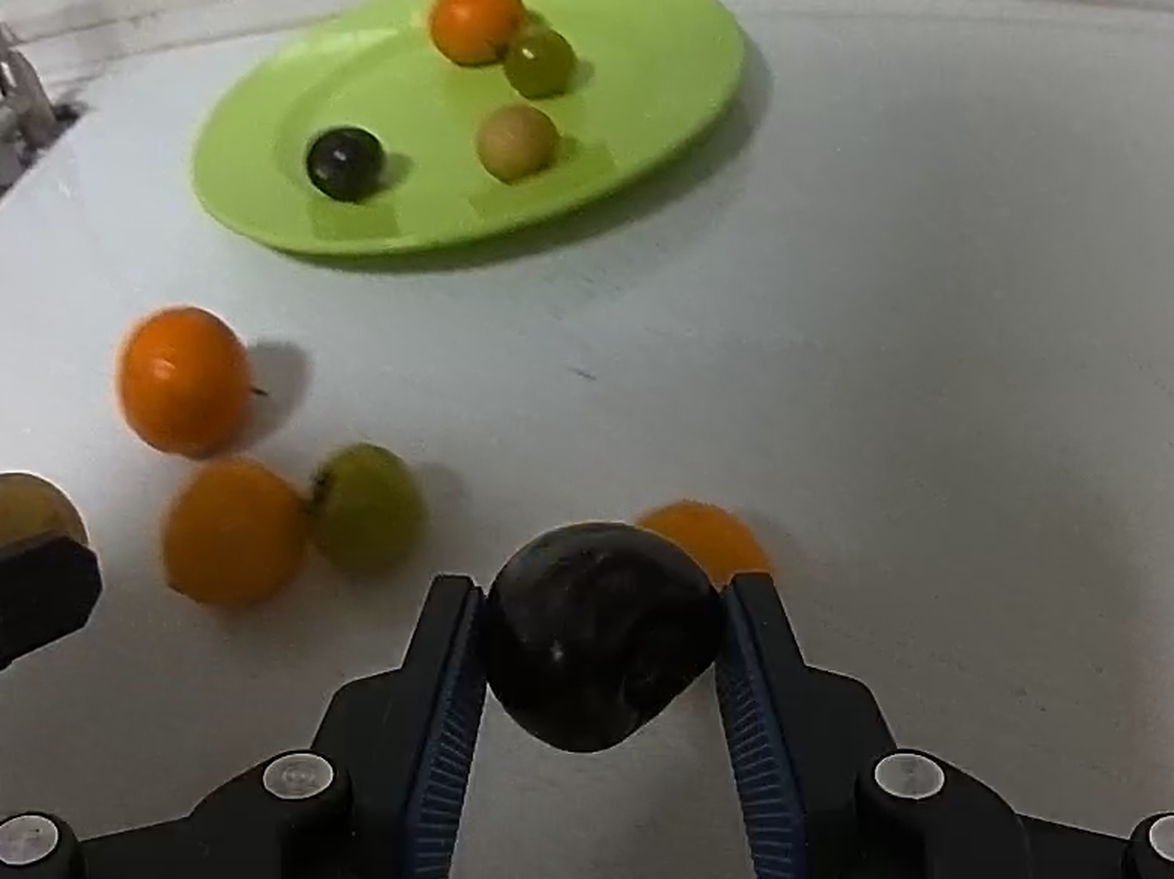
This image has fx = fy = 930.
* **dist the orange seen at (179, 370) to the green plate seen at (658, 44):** 23cm.
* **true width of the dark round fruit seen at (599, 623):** 3cm.
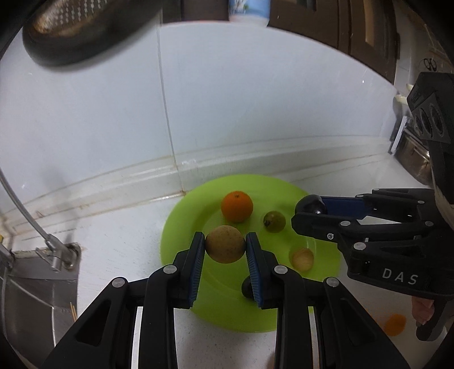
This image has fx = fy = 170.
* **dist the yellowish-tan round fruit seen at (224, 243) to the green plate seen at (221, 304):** 8cm.
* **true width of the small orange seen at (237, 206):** 4cm.
